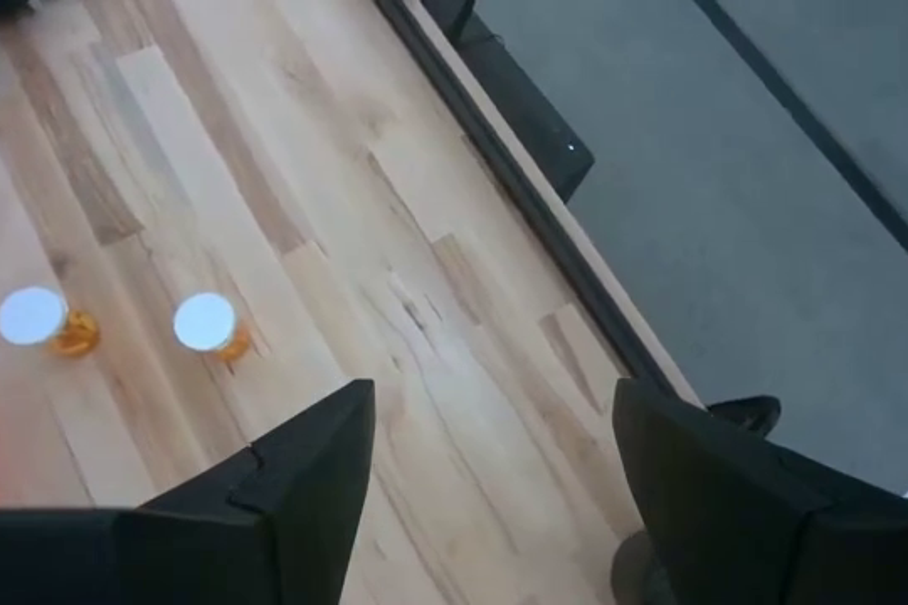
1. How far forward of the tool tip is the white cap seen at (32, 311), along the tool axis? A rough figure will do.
28 centimeters more.
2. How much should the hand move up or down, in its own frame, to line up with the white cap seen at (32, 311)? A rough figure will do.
It's 9 centimeters down in the gripper's frame.
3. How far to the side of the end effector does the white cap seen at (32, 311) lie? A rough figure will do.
Probably 32 centimeters left.
